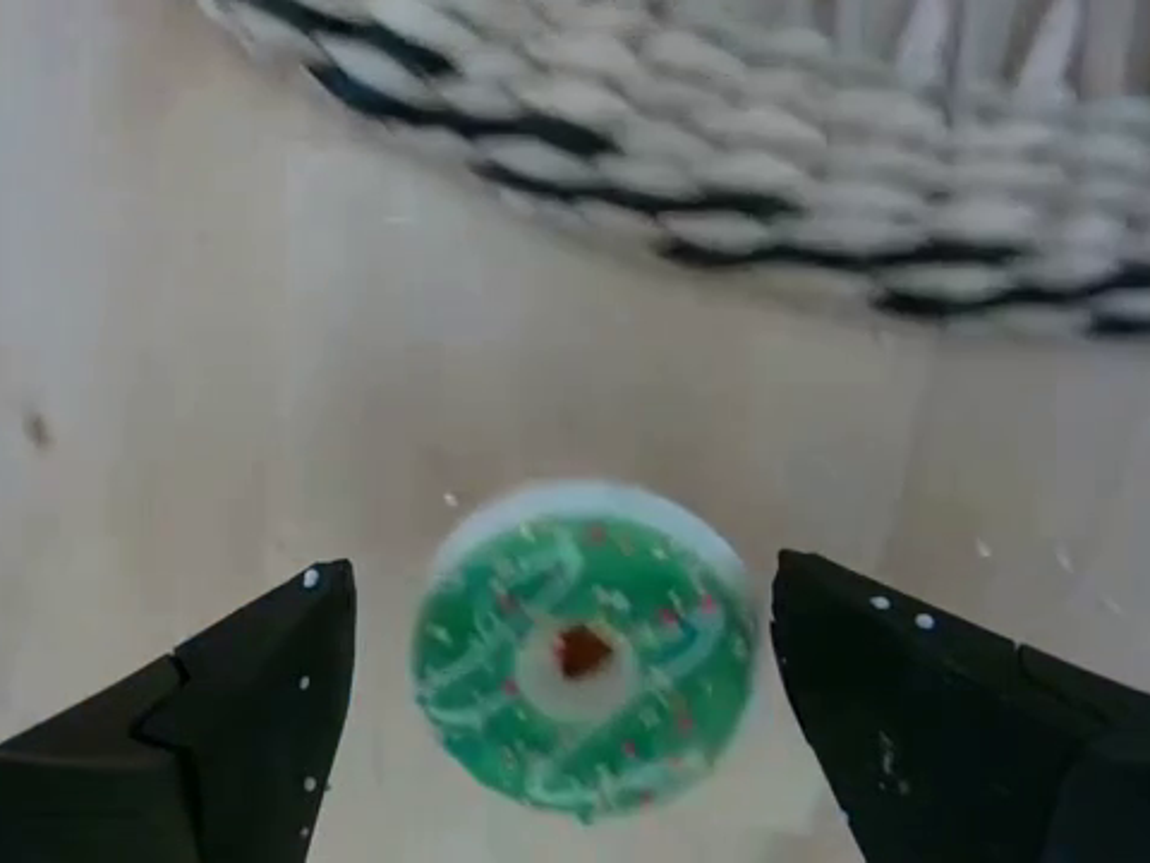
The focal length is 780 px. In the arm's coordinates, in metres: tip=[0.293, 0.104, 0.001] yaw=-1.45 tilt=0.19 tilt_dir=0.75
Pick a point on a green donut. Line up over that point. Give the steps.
Green donut: at (588, 653)
Spot straight below the gripper: (560, 575)
Offset right in the picture ≈ 0.004 m
Offset up in the picture ≈ -0.009 m
Picture right, in the arm's axes = (cos(yaw), sin(yaw)) = (cos(-1.45), sin(-1.45)) = (0.121, -0.993)
Picture up, in the arm's axes = (-sin(yaw), cos(yaw)) = (0.993, 0.121)
Move = offset right · picture right + offset up · picture up = 0.004 · (0.121, -0.993) + (-0.009) · (0.993, 0.121) = (-0.008, -0.005) m
Goal = tip + move = (0.293, 0.104) + (-0.008, -0.005) = (0.285, 0.099) m
Length of the move = √((-0.008)² + (-0.005)²) = 0.009 m
Lined up before the move (within 0.02 m)? 0.009 < 0.02, so yes
